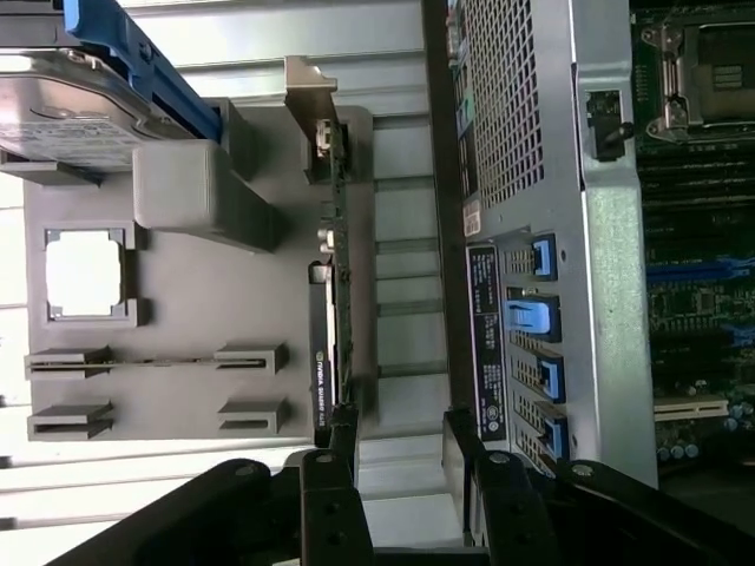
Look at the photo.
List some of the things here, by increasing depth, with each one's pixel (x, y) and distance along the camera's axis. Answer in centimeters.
silver computer case: [564, 223]; 14.3 cm
silver hard drive: [69, 106]; 17.4 cm
green motherboard: [694, 66]; 27.4 cm
CPU processor: [91, 276]; 27.4 cm

